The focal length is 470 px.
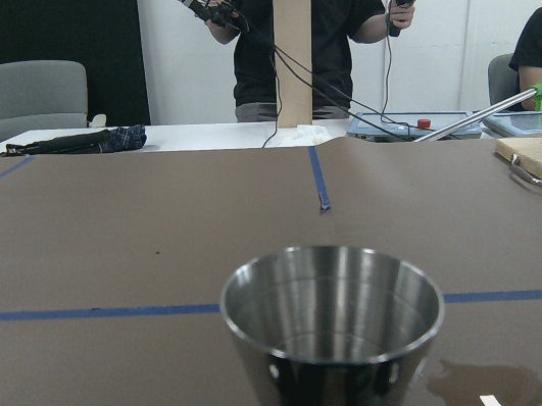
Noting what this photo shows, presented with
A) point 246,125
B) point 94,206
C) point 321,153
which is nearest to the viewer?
point 94,206

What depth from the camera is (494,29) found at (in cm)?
239.4

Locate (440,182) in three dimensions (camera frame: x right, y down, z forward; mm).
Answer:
(186, -23, 515)

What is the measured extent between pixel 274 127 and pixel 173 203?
2.734ft

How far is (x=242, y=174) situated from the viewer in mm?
579

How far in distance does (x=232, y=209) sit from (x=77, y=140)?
2.191 feet

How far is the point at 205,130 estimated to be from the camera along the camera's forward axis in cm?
129.8

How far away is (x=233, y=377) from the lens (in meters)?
0.254

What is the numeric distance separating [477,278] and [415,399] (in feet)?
0.426

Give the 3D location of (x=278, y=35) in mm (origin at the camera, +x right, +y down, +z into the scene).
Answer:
(18, -427, 1194)

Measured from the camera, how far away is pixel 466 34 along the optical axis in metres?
2.403

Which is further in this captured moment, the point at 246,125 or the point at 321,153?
the point at 246,125

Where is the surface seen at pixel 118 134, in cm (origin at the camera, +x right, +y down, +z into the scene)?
(-34.7, -15.8, 109.1)

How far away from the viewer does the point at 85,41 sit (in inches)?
88.76

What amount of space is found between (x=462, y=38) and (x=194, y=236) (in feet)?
7.960

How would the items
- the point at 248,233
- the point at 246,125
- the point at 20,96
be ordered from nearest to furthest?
the point at 248,233 → the point at 246,125 → the point at 20,96

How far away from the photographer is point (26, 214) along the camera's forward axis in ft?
1.615

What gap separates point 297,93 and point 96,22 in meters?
1.447

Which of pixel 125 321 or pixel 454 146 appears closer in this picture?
pixel 125 321

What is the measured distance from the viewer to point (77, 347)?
28.6 cm

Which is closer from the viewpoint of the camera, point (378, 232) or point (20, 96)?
point (378, 232)

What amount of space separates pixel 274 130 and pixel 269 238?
0.879 metres

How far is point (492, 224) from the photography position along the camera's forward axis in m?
0.409
